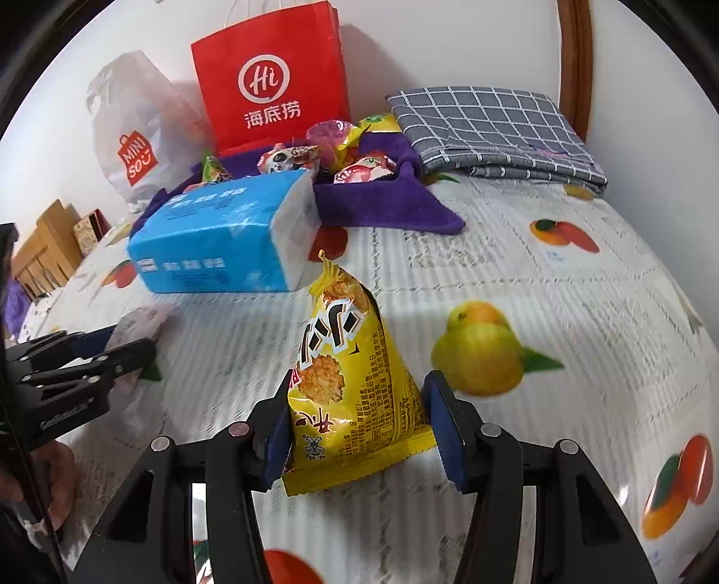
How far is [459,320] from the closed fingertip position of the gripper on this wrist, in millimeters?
66

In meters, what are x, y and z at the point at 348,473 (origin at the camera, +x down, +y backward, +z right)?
(0.062, -0.090, -0.006)

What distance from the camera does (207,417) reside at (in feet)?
0.404

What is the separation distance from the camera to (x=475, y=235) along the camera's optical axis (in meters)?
0.213

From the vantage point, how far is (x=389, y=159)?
0.939 feet

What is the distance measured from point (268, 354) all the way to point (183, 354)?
0.067m

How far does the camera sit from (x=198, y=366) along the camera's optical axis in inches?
5.81

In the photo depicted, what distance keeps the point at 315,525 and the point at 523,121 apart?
56.3 centimetres

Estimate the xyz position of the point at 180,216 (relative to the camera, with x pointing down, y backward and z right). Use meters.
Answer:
(-0.068, -0.168, -0.139)

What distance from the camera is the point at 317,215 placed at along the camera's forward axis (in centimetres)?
22.8

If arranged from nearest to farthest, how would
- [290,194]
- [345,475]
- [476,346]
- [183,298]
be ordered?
1. [345,475]
2. [476,346]
3. [290,194]
4. [183,298]

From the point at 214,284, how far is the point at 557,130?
563 millimetres

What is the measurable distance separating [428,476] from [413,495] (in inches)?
0.41

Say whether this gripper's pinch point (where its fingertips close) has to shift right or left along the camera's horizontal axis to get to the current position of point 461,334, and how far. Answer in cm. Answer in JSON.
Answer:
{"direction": "right", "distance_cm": 5.3}

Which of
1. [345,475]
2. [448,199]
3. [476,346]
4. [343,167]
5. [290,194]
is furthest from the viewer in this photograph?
[343,167]

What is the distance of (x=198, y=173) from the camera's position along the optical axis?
35.4 cm

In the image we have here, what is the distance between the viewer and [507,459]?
6.0cm

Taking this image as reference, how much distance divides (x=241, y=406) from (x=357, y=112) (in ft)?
1.689

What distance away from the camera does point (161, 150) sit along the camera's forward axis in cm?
31.9

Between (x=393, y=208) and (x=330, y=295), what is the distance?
0.153 meters

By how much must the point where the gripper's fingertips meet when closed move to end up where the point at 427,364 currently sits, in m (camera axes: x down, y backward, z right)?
(-0.006, -0.009, 0.031)

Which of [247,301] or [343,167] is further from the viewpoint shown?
[343,167]

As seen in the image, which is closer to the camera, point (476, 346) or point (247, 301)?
point (476, 346)

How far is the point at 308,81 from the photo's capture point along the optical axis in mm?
300

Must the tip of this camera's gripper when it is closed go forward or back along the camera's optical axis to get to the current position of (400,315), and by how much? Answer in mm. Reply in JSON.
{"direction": "forward", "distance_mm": 34}

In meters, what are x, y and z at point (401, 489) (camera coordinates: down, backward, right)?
(0.076, -0.096, 0.015)
